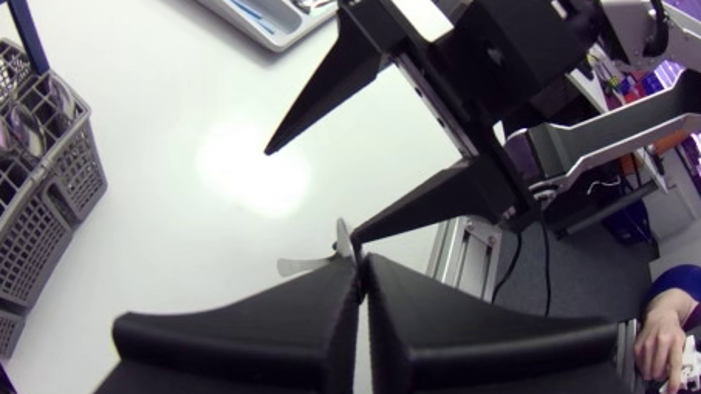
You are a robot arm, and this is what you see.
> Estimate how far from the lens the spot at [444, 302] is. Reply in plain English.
That's 6.3 cm.
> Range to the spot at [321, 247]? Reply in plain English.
Depth: 36.5 cm.
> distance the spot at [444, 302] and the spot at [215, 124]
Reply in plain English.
It's about 36.3 cm.
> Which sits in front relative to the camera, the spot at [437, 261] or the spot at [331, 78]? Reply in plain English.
The spot at [331, 78], by the look of it.
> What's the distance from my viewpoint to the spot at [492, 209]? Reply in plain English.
It's 16.3 cm away.
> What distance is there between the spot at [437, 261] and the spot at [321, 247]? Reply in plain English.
I'd say 14.2 cm.
